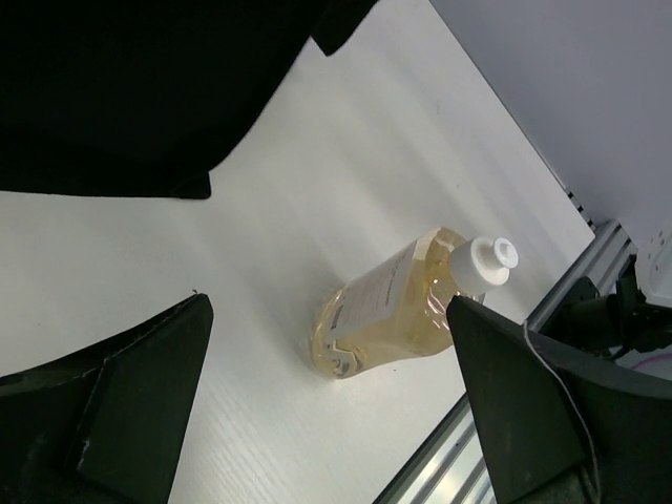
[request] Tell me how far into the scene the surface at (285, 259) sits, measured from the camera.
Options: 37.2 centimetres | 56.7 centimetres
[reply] 37.2 centimetres
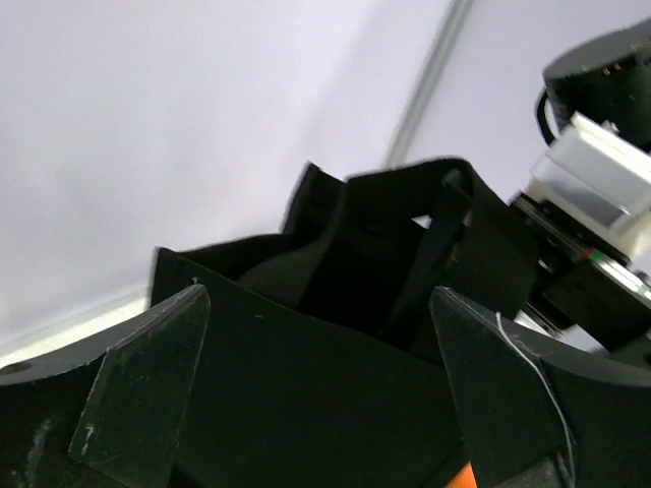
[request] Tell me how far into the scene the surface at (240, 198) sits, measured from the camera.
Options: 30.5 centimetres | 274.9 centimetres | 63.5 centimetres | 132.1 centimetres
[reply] 63.5 centimetres
